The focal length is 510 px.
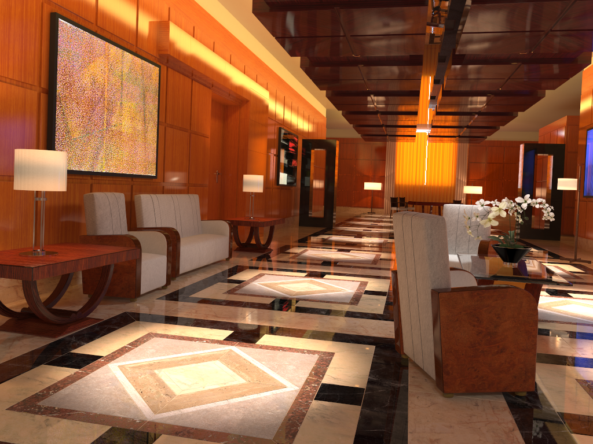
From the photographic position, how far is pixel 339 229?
14.1 metres

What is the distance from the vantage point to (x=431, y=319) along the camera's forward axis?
2774 millimetres

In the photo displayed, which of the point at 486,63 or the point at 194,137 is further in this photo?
the point at 486,63

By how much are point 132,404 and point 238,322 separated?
1.60 m

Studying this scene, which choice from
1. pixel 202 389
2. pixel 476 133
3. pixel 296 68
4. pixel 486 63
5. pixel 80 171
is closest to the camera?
pixel 202 389

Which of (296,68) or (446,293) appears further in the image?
(296,68)

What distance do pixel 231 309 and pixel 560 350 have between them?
258 centimetres

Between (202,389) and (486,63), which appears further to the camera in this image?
(486,63)

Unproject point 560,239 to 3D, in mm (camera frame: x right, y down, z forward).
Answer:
(6790, 968, 13209)

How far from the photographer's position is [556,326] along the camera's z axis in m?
4.32

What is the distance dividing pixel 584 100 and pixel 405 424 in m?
11.2

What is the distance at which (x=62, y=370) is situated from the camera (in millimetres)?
2881

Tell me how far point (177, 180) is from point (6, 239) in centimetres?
321

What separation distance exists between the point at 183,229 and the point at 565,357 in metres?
4.67

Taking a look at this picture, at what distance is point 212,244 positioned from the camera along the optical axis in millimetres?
6643

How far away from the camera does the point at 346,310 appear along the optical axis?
181 inches

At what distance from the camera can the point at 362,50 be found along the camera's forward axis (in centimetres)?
804

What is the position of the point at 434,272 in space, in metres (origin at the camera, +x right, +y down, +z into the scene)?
(0.73, 0.38, 2.73)

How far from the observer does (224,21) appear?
29.4 feet

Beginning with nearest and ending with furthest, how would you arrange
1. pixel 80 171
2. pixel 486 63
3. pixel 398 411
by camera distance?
pixel 398 411 < pixel 80 171 < pixel 486 63

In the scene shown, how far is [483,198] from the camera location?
24564 millimetres

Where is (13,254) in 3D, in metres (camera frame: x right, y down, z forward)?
(-2.00, 0.37, 3.62)

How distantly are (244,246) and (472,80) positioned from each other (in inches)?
211
